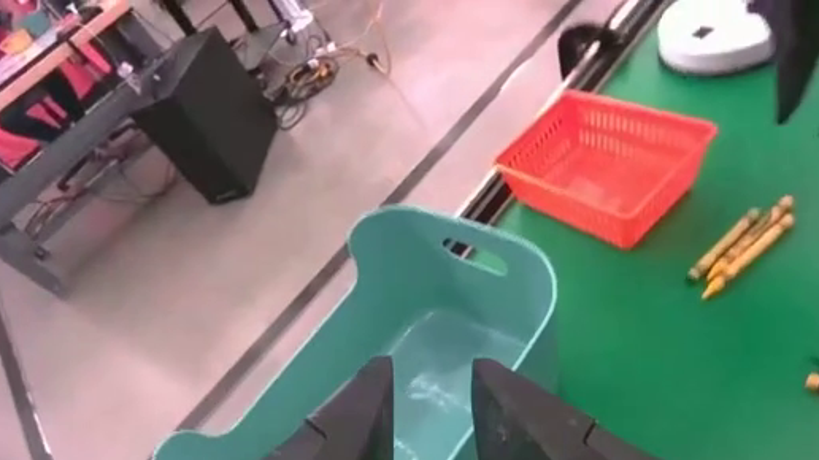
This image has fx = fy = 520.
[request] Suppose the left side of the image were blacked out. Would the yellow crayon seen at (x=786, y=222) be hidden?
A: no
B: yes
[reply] A
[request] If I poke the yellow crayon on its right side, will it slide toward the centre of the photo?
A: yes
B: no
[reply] A
